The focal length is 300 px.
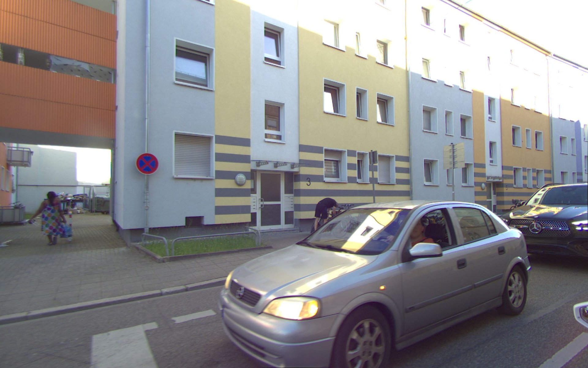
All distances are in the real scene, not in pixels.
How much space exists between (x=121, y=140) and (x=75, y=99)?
4.99 meters

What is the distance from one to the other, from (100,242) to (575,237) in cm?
1163

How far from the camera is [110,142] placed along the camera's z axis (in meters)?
12.5

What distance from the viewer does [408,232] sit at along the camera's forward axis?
11.4 feet

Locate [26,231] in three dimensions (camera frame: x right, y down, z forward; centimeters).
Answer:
(-1042, 168, 1165)

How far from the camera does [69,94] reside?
11246 millimetres

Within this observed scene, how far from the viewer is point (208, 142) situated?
32.6 feet

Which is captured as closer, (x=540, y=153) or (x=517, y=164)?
(x=517, y=164)

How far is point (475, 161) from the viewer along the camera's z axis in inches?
730

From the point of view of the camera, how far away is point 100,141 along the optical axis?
44.2 ft

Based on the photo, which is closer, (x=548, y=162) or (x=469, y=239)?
(x=469, y=239)

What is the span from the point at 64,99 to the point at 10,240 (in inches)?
198

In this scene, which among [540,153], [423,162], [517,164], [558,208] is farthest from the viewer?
[540,153]

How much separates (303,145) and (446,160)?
6.33 metres

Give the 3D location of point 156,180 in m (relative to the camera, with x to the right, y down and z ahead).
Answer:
(-4.07, -0.16, 8.80)

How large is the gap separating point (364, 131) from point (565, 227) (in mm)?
8756

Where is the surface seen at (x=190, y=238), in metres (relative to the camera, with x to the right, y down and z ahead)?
(-3.12, 1.47, 8.86)

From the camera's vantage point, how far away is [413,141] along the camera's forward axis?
51.5 feet

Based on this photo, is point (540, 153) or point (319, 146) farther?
point (540, 153)

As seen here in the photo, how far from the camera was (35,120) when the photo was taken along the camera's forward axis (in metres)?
10.6

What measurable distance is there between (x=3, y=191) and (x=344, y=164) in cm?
2258

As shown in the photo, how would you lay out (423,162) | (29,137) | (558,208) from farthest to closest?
1. (423,162)
2. (29,137)
3. (558,208)

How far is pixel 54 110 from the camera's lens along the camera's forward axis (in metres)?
10.9
